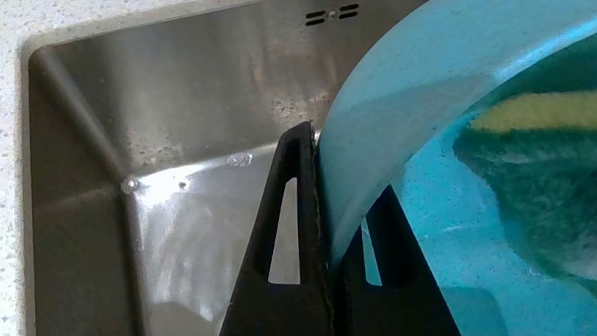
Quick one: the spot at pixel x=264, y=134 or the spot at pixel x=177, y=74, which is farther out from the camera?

The spot at pixel x=264, y=134

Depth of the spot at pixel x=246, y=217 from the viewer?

About 19.6 inches

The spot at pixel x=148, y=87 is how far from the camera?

About 16.9 inches

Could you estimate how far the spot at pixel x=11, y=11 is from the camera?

About 14.8 inches

